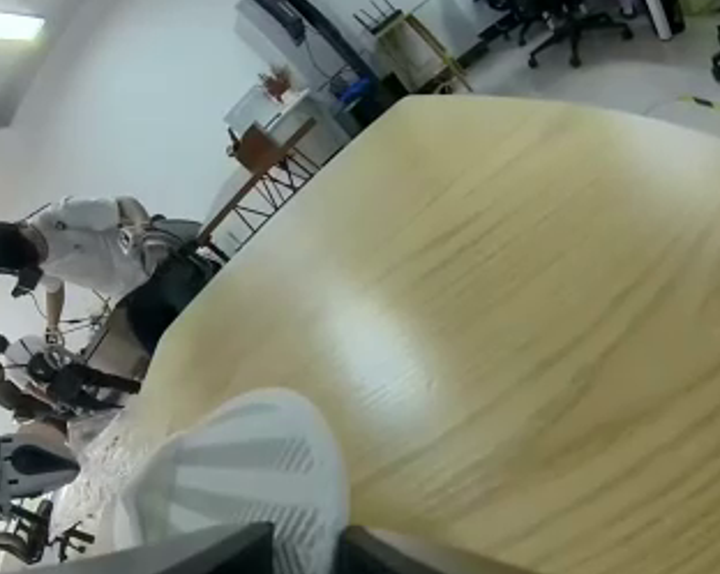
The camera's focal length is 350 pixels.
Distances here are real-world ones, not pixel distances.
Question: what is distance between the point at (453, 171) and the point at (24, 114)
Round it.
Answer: 14 feet

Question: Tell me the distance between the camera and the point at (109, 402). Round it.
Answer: 10 feet

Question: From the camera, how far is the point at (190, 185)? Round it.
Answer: 10 feet

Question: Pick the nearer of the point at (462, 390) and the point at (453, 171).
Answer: the point at (462, 390)

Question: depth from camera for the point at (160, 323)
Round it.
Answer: 5 feet

